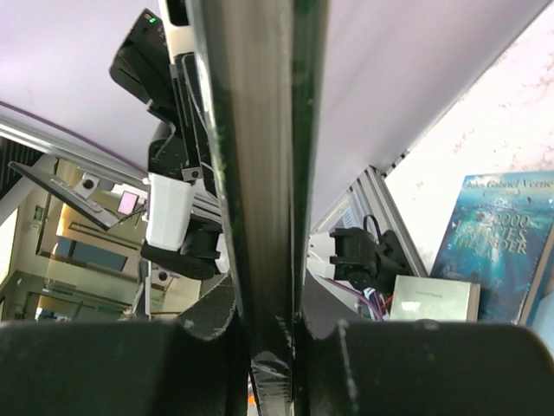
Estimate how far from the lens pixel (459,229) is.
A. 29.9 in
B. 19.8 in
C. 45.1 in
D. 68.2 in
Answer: B.
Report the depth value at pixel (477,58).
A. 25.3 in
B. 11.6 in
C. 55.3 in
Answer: A.
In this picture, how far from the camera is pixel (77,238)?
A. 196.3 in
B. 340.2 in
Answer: A.
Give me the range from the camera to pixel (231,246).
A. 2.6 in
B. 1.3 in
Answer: A.
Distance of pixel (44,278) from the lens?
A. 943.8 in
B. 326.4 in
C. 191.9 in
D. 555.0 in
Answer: C.
